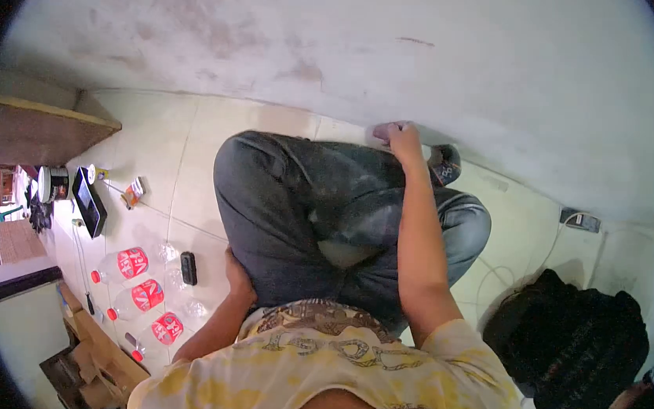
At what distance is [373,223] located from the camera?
48.3 cm

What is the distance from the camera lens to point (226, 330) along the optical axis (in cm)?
39.8

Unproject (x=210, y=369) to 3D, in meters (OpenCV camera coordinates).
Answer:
(-0.122, 0.171, 0.184)

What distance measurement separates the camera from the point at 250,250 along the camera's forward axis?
43.2 cm

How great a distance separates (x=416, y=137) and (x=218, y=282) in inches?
26.36

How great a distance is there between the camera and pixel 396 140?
42.9 cm

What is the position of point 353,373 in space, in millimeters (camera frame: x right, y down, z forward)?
(26, 175, 203)

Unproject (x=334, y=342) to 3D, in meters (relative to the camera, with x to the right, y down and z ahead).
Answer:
(0.008, 0.172, 0.264)

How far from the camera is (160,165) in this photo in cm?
65.7

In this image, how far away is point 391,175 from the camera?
1.678ft

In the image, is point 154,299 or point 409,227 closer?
point 409,227

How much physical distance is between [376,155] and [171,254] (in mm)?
700

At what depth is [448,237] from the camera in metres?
0.41

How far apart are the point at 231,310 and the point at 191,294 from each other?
38.1 cm

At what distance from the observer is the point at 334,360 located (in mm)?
224

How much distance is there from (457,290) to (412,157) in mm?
461

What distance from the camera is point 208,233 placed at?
656 mm

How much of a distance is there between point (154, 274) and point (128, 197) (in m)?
0.30

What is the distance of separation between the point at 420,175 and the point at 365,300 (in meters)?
0.28
